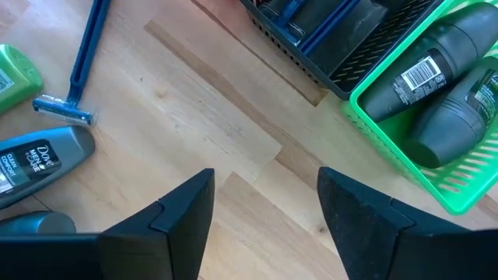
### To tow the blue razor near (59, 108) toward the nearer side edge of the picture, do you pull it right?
No

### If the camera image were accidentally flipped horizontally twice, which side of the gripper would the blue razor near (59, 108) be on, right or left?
Left

